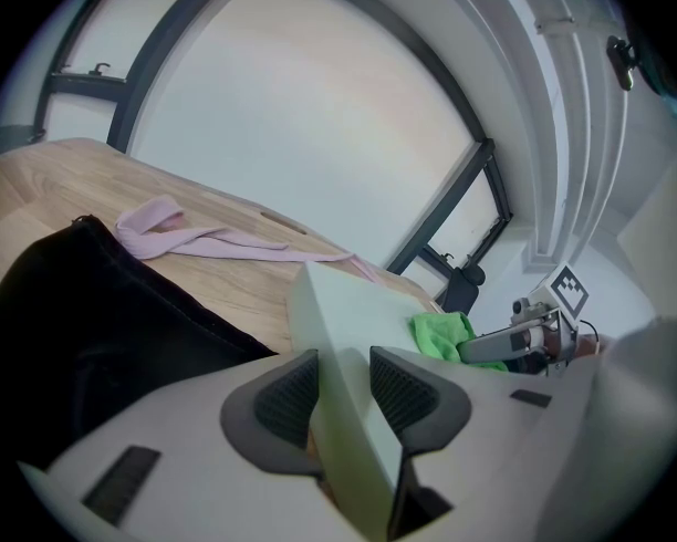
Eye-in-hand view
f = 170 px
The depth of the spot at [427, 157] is 74 centimetres.
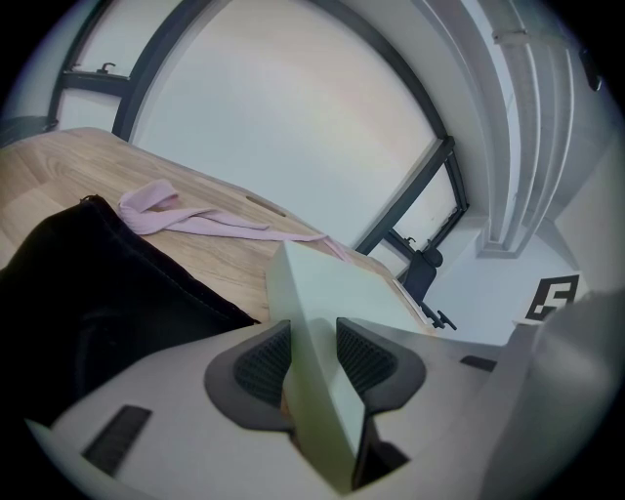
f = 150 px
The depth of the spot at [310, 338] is 11 centimetres.
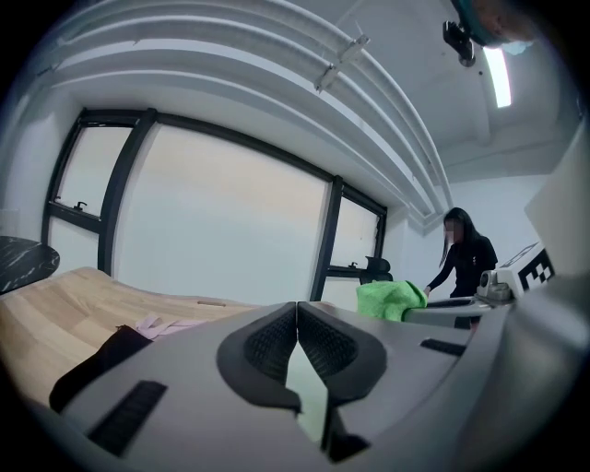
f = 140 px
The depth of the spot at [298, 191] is 111 centimetres.
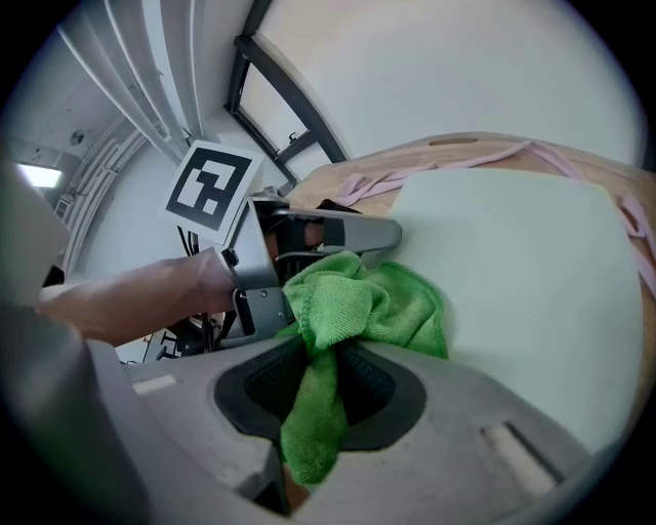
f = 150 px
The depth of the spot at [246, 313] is 11 centimetres.
